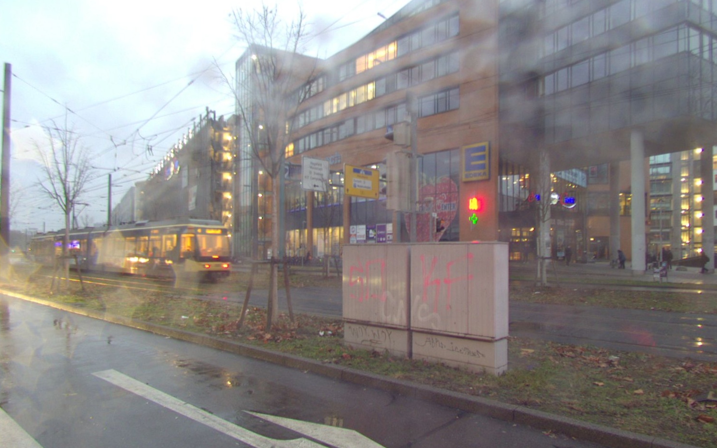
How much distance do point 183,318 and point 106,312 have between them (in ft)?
7.08

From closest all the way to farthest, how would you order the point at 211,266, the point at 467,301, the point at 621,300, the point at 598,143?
the point at 467,301 < the point at 621,300 < the point at 211,266 < the point at 598,143

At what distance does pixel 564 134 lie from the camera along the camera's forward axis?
37035 millimetres

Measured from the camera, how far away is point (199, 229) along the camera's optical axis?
24179 mm

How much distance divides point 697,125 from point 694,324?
2790cm

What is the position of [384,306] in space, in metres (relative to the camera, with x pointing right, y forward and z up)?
(0.34, 6.21, -1.05)

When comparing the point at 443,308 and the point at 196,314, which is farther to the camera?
the point at 196,314

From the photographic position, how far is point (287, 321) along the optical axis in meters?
10.3

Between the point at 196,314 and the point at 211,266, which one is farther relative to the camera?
the point at 211,266

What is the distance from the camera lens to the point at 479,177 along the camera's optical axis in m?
39.5

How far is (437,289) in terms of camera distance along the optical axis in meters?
5.68

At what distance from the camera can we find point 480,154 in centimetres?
3955

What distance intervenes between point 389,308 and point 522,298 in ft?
5.77

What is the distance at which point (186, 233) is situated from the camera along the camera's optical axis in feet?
80.2

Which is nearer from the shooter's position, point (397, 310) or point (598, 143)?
point (397, 310)

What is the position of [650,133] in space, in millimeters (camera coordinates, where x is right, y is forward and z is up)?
(20851, 34335, 6295)

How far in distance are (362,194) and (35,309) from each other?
23.8m

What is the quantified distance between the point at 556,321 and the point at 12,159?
23354 mm

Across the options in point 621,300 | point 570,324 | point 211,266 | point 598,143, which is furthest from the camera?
point 598,143

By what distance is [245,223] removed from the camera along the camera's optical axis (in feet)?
218

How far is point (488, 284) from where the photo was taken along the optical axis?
17.3 feet

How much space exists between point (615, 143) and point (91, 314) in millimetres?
38390

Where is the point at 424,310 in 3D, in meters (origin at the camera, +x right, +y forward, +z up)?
(0.80, 5.79, -1.03)
